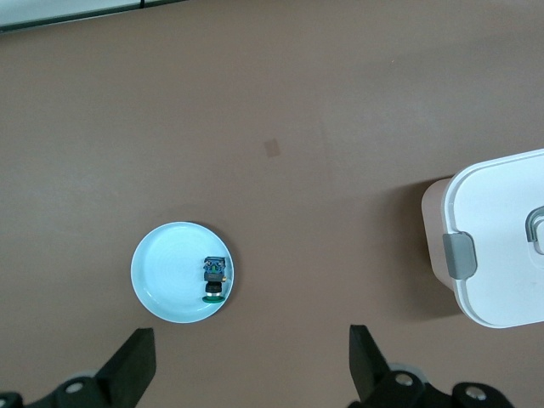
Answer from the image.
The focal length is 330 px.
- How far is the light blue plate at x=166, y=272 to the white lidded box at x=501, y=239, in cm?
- Approx. 53.6 centimeters.
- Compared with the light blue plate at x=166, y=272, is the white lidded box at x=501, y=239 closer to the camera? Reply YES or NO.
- YES.
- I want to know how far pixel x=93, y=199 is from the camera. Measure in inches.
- Approx. 23.4 inches.
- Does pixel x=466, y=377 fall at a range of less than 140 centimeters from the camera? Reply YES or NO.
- YES.
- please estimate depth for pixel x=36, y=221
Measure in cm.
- Approx. 59.8 centimeters.
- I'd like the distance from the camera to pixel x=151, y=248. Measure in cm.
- Approx. 59.7 centimeters.
